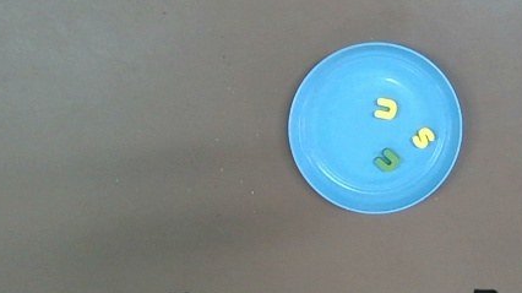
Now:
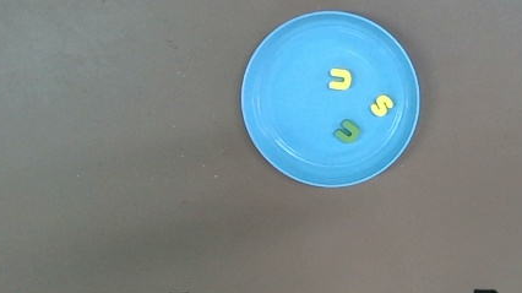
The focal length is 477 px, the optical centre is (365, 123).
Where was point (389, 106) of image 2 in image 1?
[430, 138]
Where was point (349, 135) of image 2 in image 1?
[389, 164]
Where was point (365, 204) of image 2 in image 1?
[397, 233]
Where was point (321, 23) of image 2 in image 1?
[373, 54]
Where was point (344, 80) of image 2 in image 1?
[390, 110]
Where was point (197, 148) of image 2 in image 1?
[238, 164]
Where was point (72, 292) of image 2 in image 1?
out of view
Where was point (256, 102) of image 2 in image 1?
[302, 123]
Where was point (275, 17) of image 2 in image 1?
[328, 43]
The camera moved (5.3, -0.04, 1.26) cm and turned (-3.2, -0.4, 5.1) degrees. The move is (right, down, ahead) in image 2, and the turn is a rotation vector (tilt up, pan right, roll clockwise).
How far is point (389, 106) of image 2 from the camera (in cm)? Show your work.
Match in image 1: (430, 138)
Lens distortion: small
With the camera's turn undone = (430, 138) rotated by (3.2, 0.4, -5.1) degrees = (433, 105)
Shift in x = 433 − 389 = 44 px
Pixels from centre = 433 − 365 = 68 px
Depth = (focal length × move right − pixels from centre × move ahead) ÷ shift = (477 × 5.3 − 68 × 1.26) ÷ 44 = (2528.1 − 85.68) ÷ 44 = 2442.42 ÷ 44 = 55.5 cm
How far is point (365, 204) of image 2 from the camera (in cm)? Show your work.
Match in image 1: (397, 233)
Lens distortion: small
With the camera's turn undone = (397, 233) rotated by (3.2, 0.4, -5.1) degrees = (408, 202)
Shift in x = 408 − 365 = 43 px
Pixels from centre = 408 − 365 = 43 px
Depth = (focal length × move right − pixels from centre × move ahead) ÷ shift = (477 × 5.3 − 43 × 1.26) ÷ 43 = (2528.1 − 54.18) ÷ 43 = 2473.92 ÷ 43 = 57.5 cm
